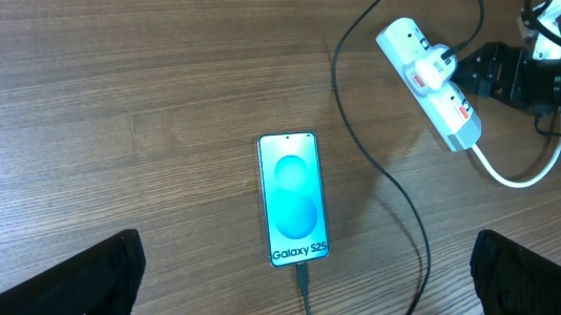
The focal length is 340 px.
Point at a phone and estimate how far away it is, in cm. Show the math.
Position in the image: (288, 150)
Opposite edges: (285, 133), (300, 262)
Span in the image = sqrt((300 - 285)^2 + (262 - 133)^2) = 130 px
Actual span: about 14.5 cm
Depth = focal length * actual span / span in the image = 340 * 14.5 / 130 = 37.9 cm
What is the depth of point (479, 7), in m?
0.576
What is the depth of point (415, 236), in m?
0.448
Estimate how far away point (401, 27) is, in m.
0.472
